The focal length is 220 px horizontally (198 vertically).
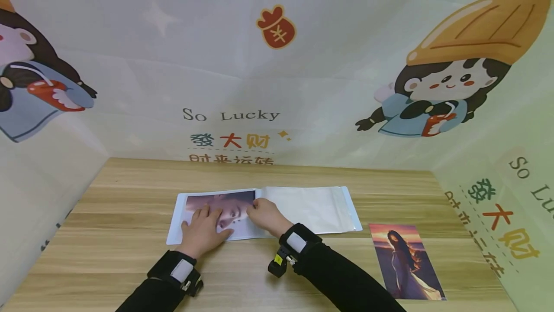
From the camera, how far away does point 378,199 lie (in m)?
0.643

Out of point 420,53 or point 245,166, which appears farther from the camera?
point 245,166

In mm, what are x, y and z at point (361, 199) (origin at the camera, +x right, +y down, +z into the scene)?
(222, 141, 637)

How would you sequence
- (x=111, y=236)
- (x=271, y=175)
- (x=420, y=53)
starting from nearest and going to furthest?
(x=420, y=53)
(x=111, y=236)
(x=271, y=175)

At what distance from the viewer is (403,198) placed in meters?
0.655

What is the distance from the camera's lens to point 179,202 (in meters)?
0.572

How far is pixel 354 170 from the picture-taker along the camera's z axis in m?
0.710

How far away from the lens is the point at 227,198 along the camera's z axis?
58.5cm

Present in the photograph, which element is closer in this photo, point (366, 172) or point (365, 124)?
point (365, 124)

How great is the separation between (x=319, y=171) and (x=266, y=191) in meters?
0.190

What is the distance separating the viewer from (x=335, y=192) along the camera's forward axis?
629 mm

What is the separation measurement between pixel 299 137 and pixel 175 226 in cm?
38.6

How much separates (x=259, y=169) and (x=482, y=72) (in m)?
0.569

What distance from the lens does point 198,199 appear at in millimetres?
585

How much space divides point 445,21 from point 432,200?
0.516 m

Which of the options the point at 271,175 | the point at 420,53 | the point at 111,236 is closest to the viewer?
the point at 420,53

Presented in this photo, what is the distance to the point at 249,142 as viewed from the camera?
0.594m

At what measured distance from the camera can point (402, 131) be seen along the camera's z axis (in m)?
0.570

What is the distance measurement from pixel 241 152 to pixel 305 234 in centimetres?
33.3

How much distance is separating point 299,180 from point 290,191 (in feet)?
0.183

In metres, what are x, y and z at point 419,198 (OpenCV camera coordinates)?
(0.400, 0.140, 0.657)

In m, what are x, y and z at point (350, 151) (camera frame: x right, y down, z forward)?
(0.189, -0.012, 0.637)
